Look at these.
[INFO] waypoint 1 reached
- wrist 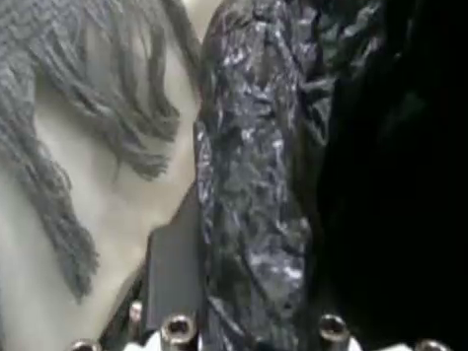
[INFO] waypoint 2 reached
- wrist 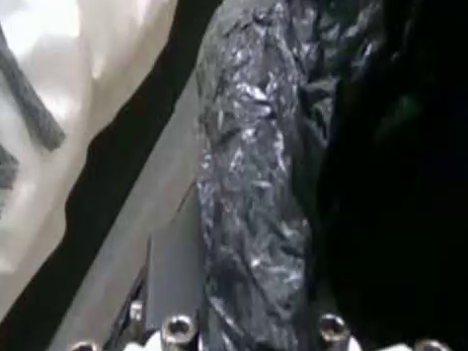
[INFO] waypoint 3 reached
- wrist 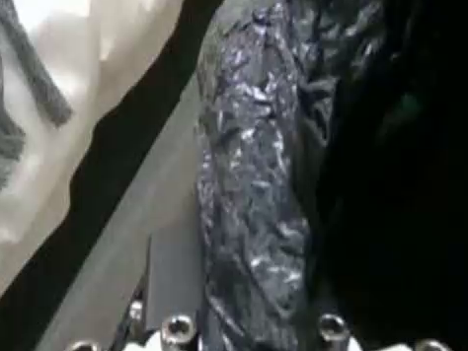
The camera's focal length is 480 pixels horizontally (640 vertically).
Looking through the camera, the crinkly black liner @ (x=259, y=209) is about 10 centimetres away.
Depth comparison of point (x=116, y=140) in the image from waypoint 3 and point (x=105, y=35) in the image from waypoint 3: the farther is point (x=116, y=140) in the image from waypoint 3.
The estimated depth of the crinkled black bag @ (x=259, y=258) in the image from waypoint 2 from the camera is 10 centimetres.
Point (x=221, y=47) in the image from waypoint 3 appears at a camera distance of 13 centimetres.
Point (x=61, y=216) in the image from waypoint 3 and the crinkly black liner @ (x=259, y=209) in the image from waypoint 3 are 33 centimetres apart.
